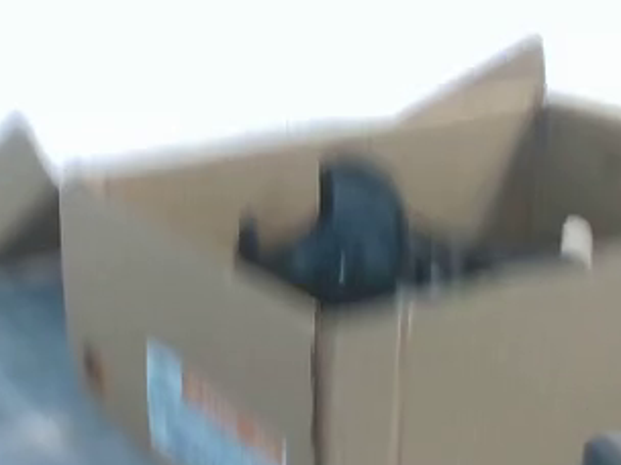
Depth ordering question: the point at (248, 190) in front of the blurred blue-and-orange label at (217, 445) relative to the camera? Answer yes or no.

No.

